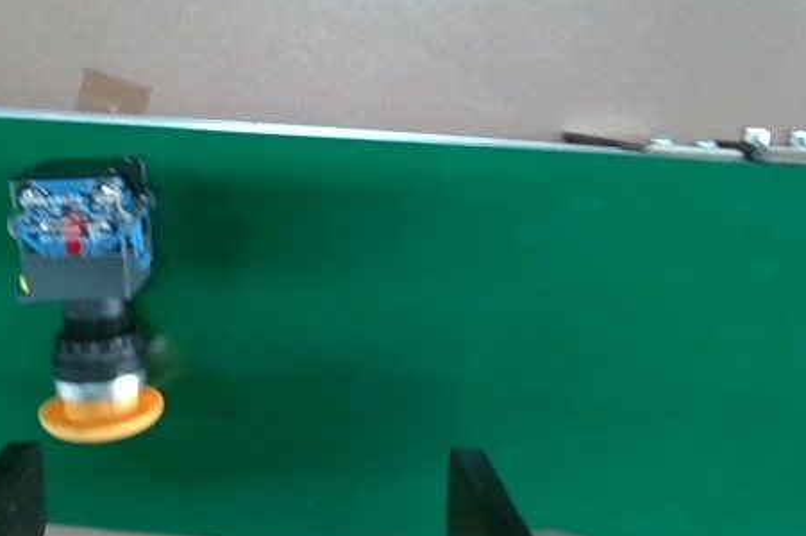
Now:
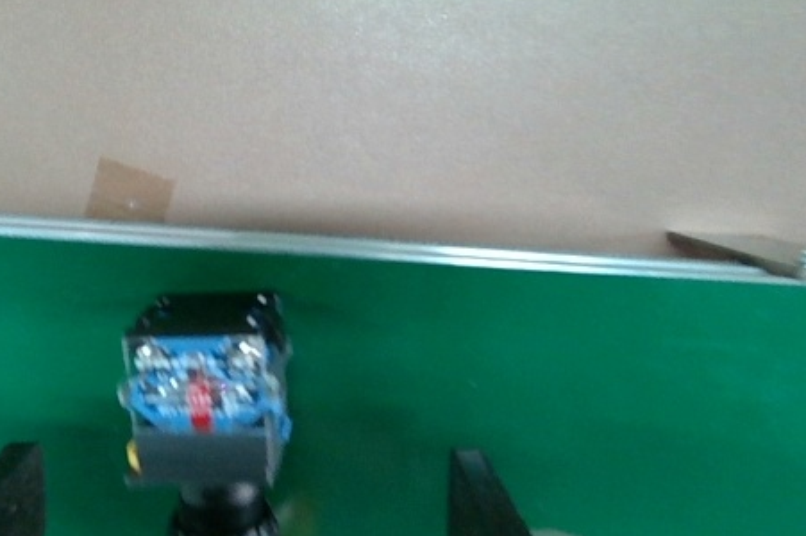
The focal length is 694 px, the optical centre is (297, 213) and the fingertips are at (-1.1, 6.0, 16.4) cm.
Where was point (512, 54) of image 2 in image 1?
out of view
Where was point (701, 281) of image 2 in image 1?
[566, 152]
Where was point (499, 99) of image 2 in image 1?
[426, 18]
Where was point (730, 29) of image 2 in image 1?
out of view
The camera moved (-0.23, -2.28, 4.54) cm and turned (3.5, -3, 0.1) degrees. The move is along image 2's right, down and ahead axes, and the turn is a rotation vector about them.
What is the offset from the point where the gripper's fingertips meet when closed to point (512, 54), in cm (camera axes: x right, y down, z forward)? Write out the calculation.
Match in image 1: out of view, so can't triangulate
Estimated depth: about 23.3 cm
Right of the camera = (x - centre x) * depth / focal length = (512 - 297) * 23.3 / 694 = 7.2 cm
Down from the camera = (y - centre y) * depth / focal length = (54 - 213) * 23.3 / 694 = -5.3 cm
From the fingertips = (right, down, depth) - fingertips = (7.2, -5.3, 23.3) - (-1.1, 6.0, 16.4) = (8.3, -11.3, 6.9) cm
Between the fingers? no
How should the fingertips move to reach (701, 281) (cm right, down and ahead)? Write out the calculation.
Match in image 1: (566, 152)
Lens distortion: small
Without the rotation = (566, 152) rotated by (-3.5, 3, -0.1) degrees = (608, 193)
Shift in x = 608 - 701 = -93 px
Pixels from centre = 608 - 297 = 311 px
Depth = (focal length * move right - pixels from centre * move ahead) / shift = (694 * (-0.23) - 311 * 4.54) / (-93) = (-159.62 - 1411.94) / (-93) = -1571.56 / (-93) = 16.9 cm
Right of the camera = (x - centre x) * depth / focal length = (701 - 297) * 16.9 / 694 = 9.8 cm
Down from the camera = (y - centre y) * depth / focal length = (281 - 213) * 16.9 / 694 = 1.7 cm
From the fingertips = (right, down, depth) - fingertips = (9.8, 1.7, 16.9) - (-1.1, 6.0, 16.4) = (10.9, -4.3, 0.5) cm
Between the fingers? no
